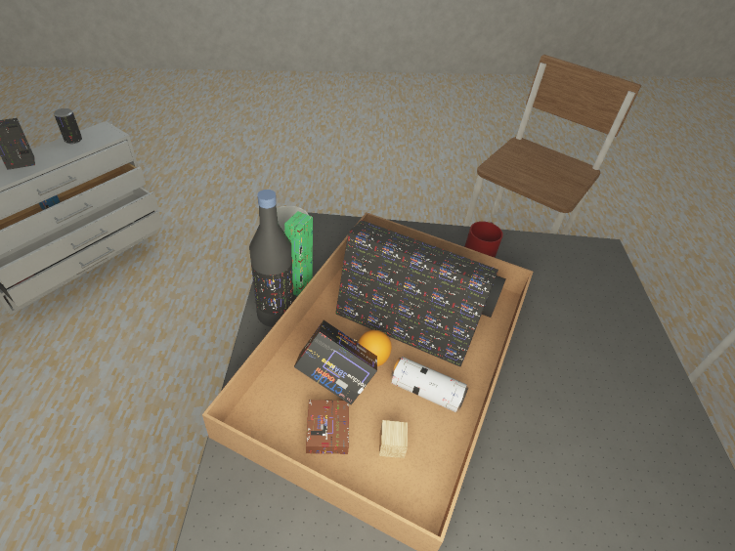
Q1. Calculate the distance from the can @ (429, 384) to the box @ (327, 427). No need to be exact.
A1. 0.19 m

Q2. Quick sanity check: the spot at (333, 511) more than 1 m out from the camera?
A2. no

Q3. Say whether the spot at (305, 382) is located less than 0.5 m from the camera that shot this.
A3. no

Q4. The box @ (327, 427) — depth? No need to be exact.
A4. 0.82 m

